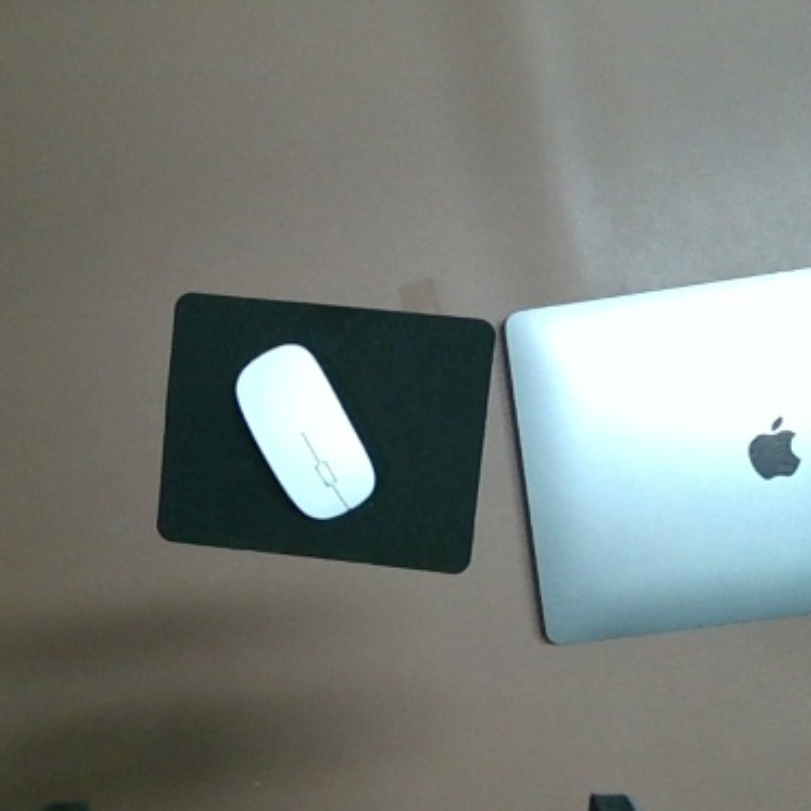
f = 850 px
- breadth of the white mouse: 2.2 inches
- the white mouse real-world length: 4.3 inches
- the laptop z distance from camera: 20.2 inches
